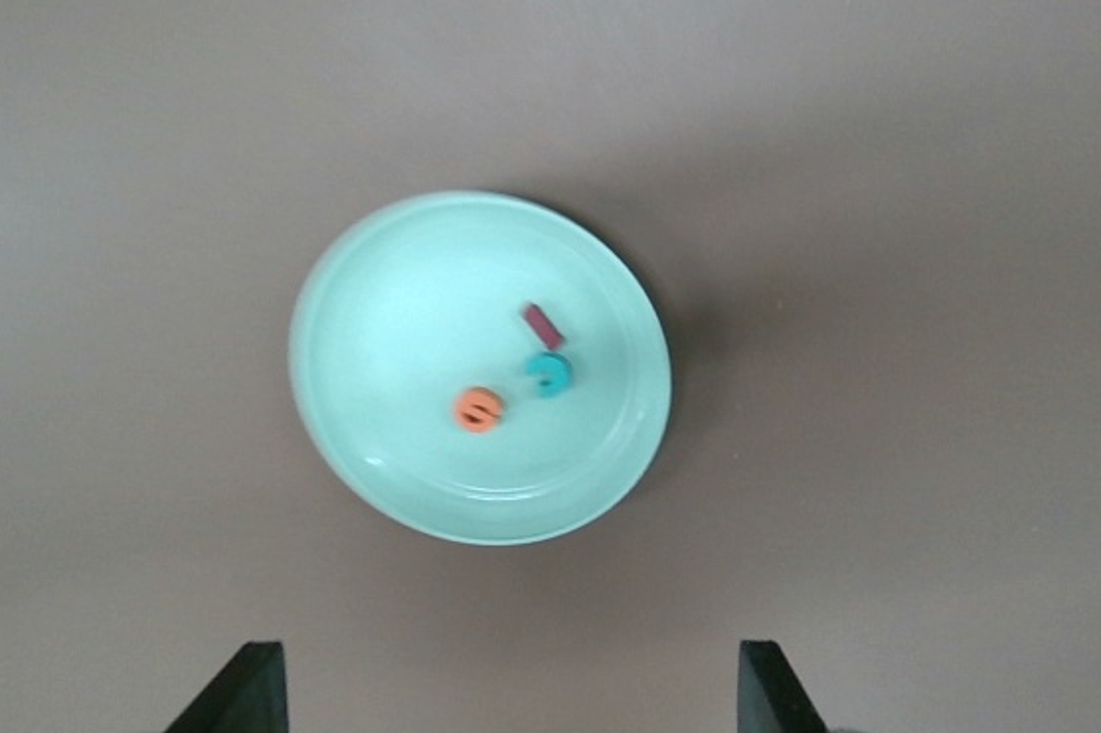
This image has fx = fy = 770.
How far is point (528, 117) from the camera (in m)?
0.369
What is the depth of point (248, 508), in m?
0.461
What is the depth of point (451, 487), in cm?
43.1
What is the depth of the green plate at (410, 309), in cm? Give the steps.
Actual size ≈ 19.7 cm
Opposite edges: (291, 368), (669, 368)
Size in pixels = 669 - 291 = 378 px
Depth = focal length · actual size / size in pixels = 770 · 19.7 / 378 = 40.1 cm
